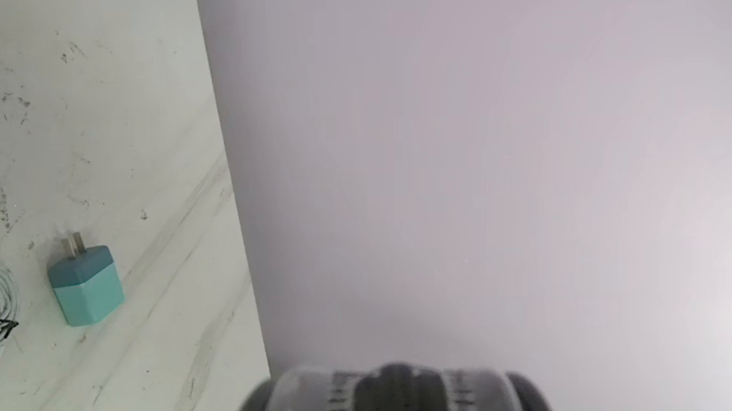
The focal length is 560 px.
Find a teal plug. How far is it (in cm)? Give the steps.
Position in the image: (87, 287)
Endpoints: (72, 250), (102, 319)
Apparent span = √((102 − 72)² + (319 − 250)²) = 75 px
Actual span ≈ 5.3 cm
Depth = focal length × actual span / apparent span = 560 × 5.3 / 75 = 39.6 cm
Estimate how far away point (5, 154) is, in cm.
39.0
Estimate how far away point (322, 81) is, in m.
0.755
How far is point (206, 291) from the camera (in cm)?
61.8
